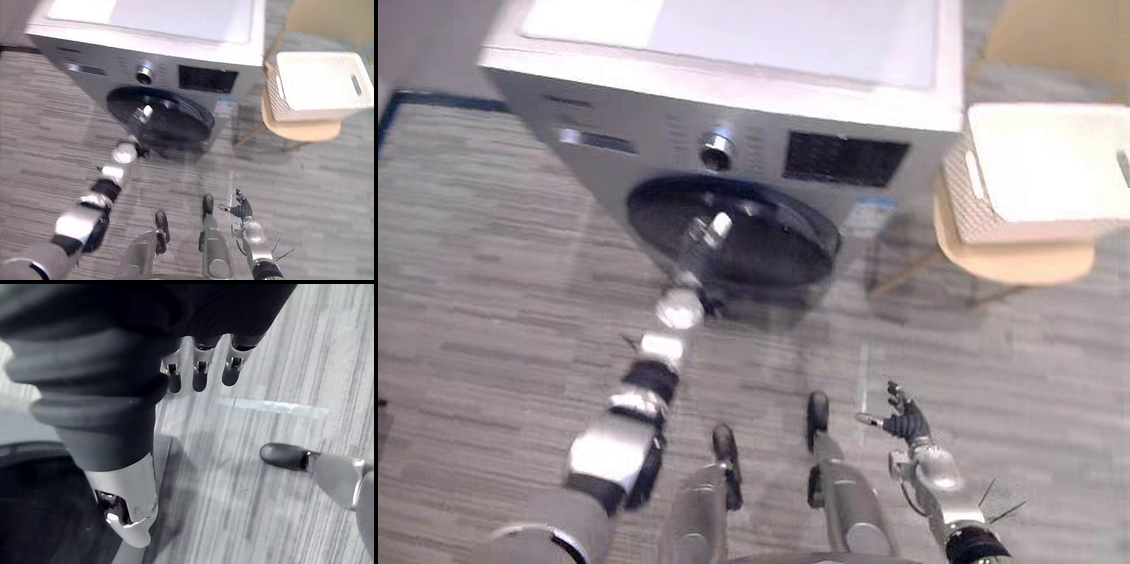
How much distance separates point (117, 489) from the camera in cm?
6.8

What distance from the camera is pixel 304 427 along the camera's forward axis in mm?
504

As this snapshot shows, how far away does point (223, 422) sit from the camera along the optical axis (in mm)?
602

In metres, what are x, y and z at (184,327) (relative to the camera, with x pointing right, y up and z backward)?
(0.001, 0.036, -0.062)

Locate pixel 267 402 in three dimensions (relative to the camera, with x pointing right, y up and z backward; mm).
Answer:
(263, 88, -551)

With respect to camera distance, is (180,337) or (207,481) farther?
(207,481)

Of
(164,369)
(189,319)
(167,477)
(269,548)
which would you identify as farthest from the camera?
(167,477)

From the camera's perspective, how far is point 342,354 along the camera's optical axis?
48.2 centimetres

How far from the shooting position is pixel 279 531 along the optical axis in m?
0.50

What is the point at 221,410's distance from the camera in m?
0.61

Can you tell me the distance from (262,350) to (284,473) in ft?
1.28

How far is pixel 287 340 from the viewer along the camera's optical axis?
0.54 meters

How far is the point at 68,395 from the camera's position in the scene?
2.07 inches

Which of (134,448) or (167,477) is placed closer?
(134,448)

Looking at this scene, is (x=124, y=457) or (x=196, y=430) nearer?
(x=124, y=457)

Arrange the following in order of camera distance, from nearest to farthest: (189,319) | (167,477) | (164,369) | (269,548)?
(189,319)
(164,369)
(269,548)
(167,477)

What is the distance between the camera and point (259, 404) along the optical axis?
1.836 ft

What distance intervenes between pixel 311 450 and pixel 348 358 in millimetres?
268

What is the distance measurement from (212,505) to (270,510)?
0.574 feet

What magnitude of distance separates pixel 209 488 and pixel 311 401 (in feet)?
1.32

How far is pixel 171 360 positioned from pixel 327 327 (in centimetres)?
61.2

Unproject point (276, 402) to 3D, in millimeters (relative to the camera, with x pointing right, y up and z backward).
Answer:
(288, 85, -539)

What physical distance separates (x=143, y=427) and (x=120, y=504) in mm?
34
